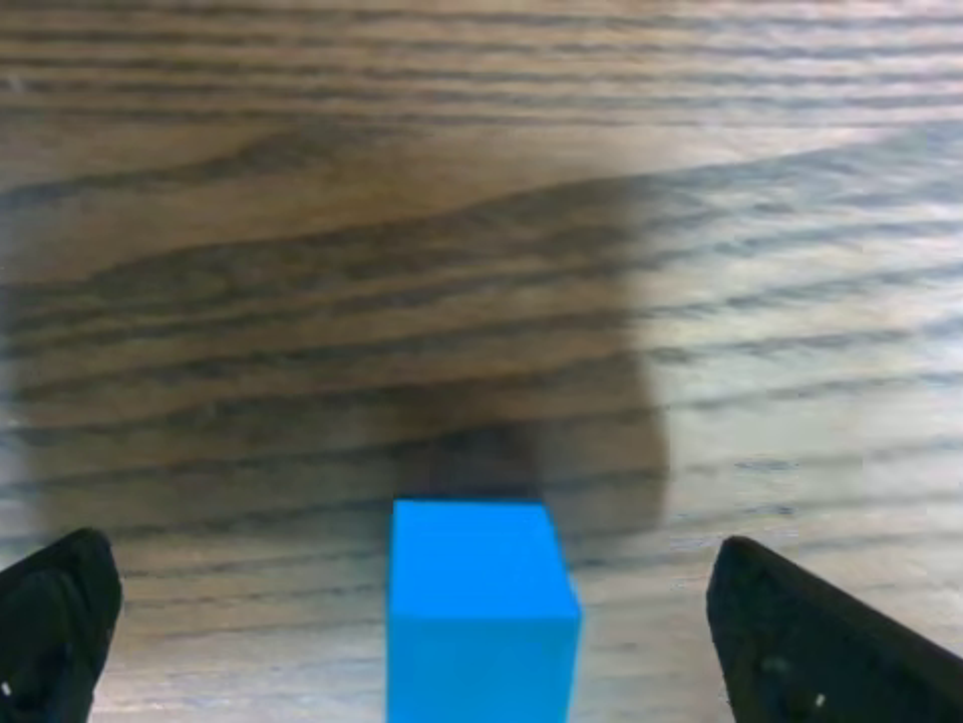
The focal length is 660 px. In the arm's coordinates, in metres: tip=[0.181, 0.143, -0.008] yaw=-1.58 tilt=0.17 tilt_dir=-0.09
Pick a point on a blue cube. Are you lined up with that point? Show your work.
Blue cube: at (482, 601)
Going straight down, the gripper lands at: (412, 570)
Offset right in the image ≈ 0.010 m
Offset up in the image ≈ 0.003 m
Image right, in the arm's axes = (cos(yaw), sin(yaw)) = (cos(-1.58), sin(-1.58)) = (-0.009, -1.000)
Image up, in the arm's axes = (-sin(yaw), cos(yaw)) = (1.000, -0.009)
Move = offset right × image right + offset up × image up = 0.010 × (-0.009, -1.000) + 0.003 × (1.000, -0.009) = (0.003, -0.010) m
New position = tip + move = (0.181, 0.143) + (0.003, -0.010) = (0.184, 0.133) m
Length of the move = √(0.003² + (-0.010)²) = 0.010 m
Lined up (within 0.02 m)? 0.010 < 0.02, so yes
